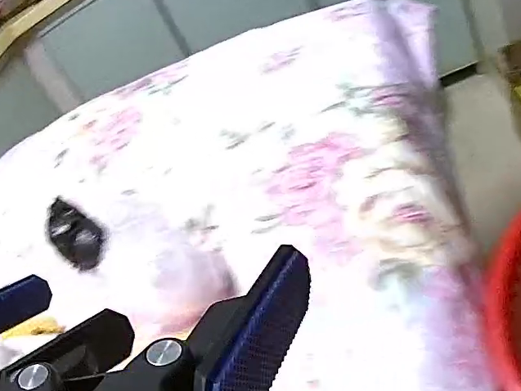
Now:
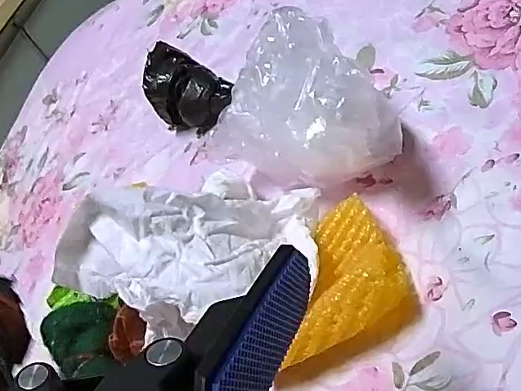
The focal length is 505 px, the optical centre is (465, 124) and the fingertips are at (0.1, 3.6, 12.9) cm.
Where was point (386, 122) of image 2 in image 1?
[206, 275]
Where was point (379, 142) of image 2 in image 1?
[199, 292]
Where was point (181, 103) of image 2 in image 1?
[76, 248]
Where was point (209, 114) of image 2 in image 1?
[97, 258]
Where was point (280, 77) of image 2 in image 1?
[129, 245]
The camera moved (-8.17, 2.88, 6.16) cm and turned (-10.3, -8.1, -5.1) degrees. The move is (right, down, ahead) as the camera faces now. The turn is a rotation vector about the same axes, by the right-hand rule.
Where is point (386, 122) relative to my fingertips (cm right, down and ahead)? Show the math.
Match in image 1: (206, 275)
Lens distortion: too large to triangulate
Estimated depth ≈ 21.6 cm
Right of the camera = (x − centre x) × depth ÷ focal length = (386 − 465) × 21.6 ÷ 505 = -3.4 cm
Down from the camera = (y − centre y) × depth ÷ focal length = (122 − 124) × 21.6 ÷ 505 = -0.1 cm
From the fingertips = (right, down, depth) − fingertips = (-3.4, -0.1, 21.6) − (0.1, 3.6, 12.9) = (-3.5, -3.7, 8.7) cm
If I closed now, would that point be between the fingertips? no
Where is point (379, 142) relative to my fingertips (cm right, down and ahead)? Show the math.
Match in image 1: (199, 292)
Lens distortion: too large to triangulate
Estimated depth ≈ 21.8 cm
Right of the camera = (x − centre x) × depth ÷ focal length = (379 − 465) × 21.8 ÷ 505 = -3.7 cm
Down from the camera = (y − centre y) × depth ÷ focal length = (142 − 124) × 21.8 ÷ 505 = 0.8 cm
From the fingertips = (right, down, depth) − fingertips = (-3.7, 0.8, 21.8) − (0.1, 3.6, 12.9) = (-3.8, -2.8, 8.9) cm
If I closed now, would that point be between the fingertips? no
